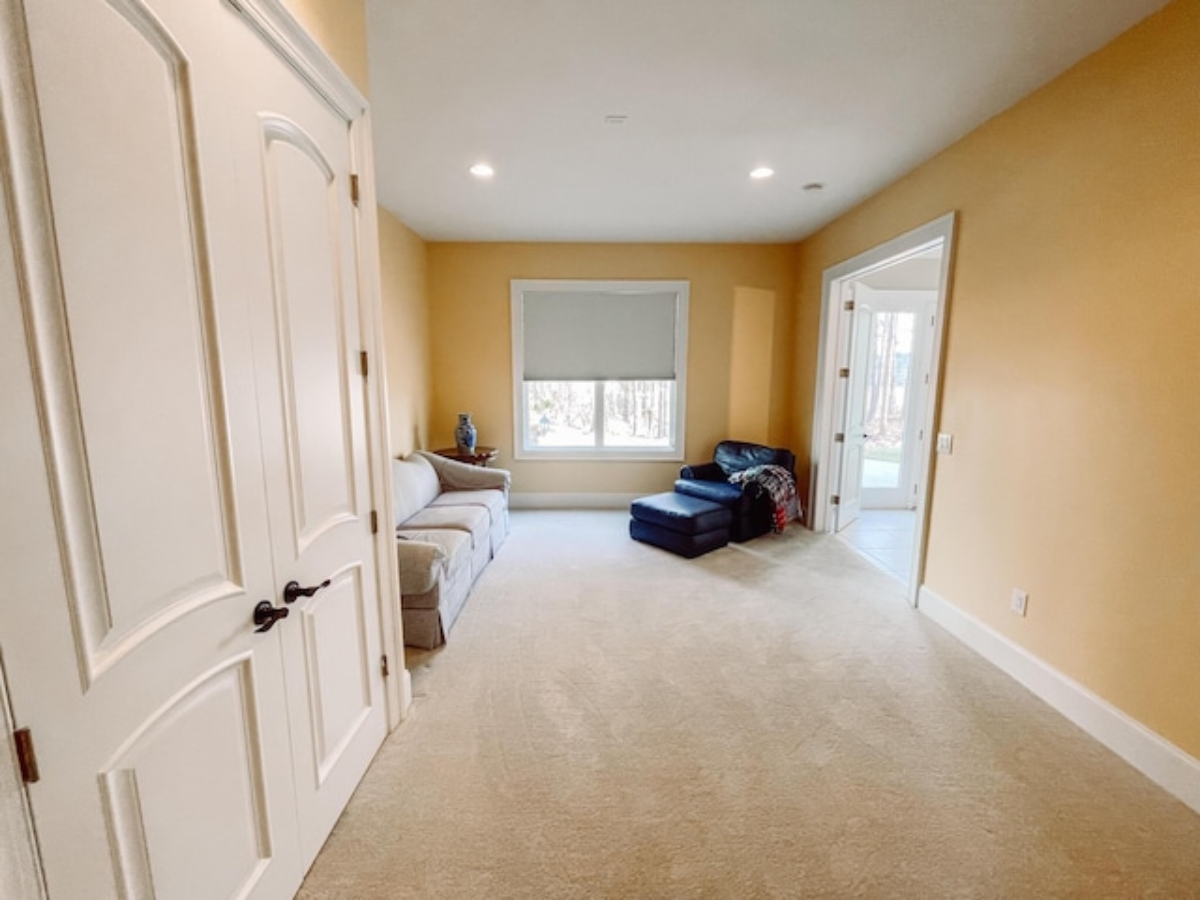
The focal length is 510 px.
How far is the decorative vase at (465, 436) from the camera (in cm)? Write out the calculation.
Edge pixels: (465, 412), (465, 454)
Physical size: about 40.5 cm
Size in the image = 454 - 412 = 42 px
Distance = focal length * physical size / size in the image = 510 * 40.5 / 42 = 491.8 cm
